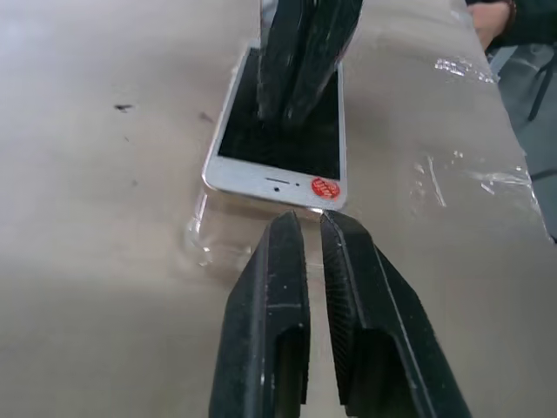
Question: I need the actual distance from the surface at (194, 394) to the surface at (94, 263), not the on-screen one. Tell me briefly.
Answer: Around 0.053 m.

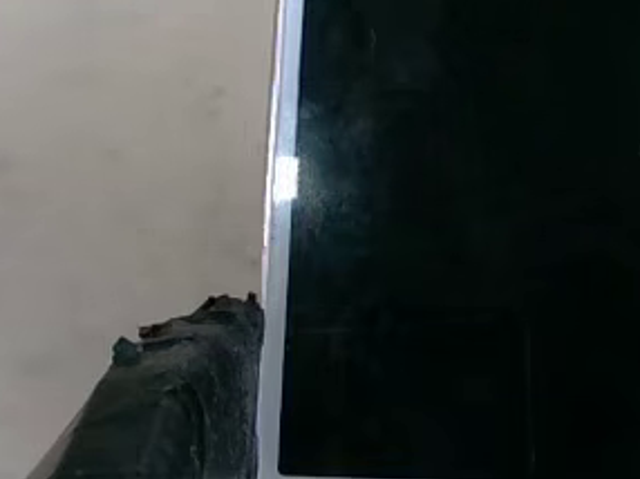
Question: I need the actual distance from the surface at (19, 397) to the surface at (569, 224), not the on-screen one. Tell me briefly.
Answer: Around 0.072 m.

